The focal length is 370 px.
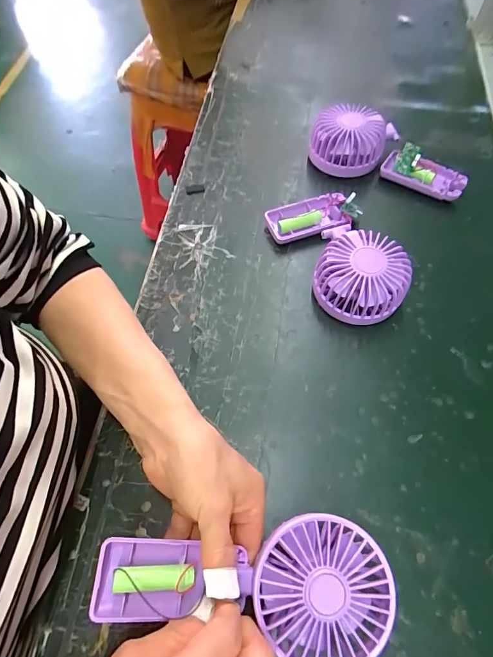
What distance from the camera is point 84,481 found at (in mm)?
285

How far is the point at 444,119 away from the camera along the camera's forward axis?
0.545m

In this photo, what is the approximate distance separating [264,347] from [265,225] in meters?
0.155

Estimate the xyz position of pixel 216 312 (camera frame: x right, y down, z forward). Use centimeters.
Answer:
(-2.9, -1.4, 36.8)

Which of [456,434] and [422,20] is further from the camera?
[422,20]

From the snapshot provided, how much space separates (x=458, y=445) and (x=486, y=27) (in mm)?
691

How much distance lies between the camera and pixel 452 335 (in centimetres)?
35.3

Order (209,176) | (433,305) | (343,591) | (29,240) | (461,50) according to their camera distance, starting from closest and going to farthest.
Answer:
(343,591) < (29,240) < (433,305) < (209,176) < (461,50)

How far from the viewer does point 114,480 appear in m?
0.285

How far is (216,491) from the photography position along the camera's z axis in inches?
8.33

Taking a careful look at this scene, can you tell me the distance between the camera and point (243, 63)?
0.588 m

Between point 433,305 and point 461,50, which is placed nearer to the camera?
point 433,305

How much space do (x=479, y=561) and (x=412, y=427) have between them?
10.6 cm

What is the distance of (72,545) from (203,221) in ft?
1.115

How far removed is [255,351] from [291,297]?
0.233 feet

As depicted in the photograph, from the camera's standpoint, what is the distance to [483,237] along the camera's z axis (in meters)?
0.417

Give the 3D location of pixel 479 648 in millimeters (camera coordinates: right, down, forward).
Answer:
(158, 217, 226)

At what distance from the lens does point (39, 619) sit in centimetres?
23.6

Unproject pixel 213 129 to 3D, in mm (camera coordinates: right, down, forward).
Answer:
(-43, -260, 517)

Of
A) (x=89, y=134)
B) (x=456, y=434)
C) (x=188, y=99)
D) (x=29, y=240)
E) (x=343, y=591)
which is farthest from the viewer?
(x=89, y=134)

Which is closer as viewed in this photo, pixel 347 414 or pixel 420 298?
pixel 347 414

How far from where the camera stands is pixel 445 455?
293mm

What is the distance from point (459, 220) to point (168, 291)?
0.337 meters
